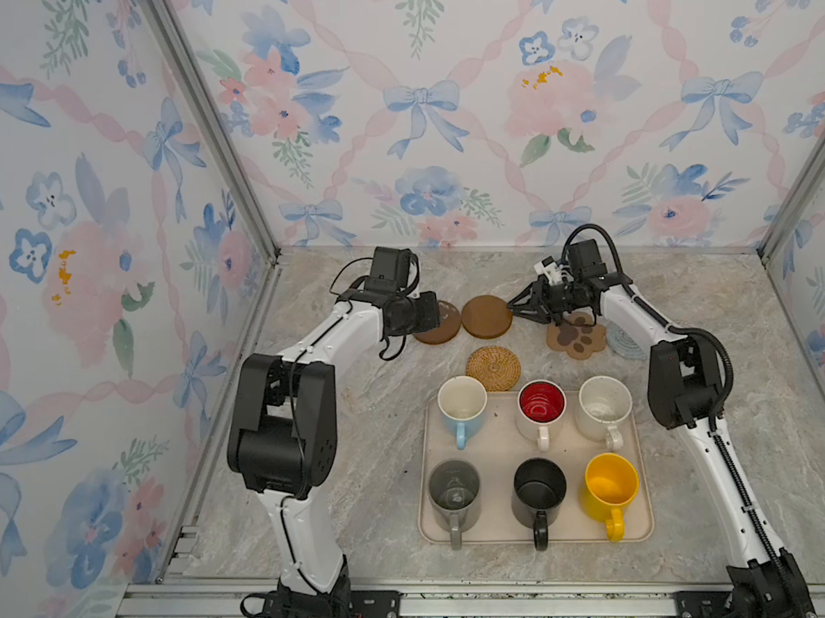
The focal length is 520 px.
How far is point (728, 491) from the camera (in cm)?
70.4
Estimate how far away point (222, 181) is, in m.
1.06
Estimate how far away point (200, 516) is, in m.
0.86
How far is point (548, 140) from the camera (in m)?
1.05
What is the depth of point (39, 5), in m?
0.62
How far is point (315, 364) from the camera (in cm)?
53.4
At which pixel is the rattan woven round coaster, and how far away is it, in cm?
(497, 368), 102.2 cm
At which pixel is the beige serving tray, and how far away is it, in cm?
(498, 445), 93.0 cm
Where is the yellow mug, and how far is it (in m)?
(611, 480), 0.859 m
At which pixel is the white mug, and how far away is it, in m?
(605, 401), 0.935 m
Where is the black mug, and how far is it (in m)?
(538, 494), 0.866 m
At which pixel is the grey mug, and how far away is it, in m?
(455, 489), 0.842 m
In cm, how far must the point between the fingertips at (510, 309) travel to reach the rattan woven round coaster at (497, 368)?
14.7
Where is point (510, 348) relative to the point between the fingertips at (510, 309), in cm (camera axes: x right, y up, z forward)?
-0.1, -7.9, -5.2
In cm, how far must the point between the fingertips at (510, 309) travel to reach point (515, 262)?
15.0
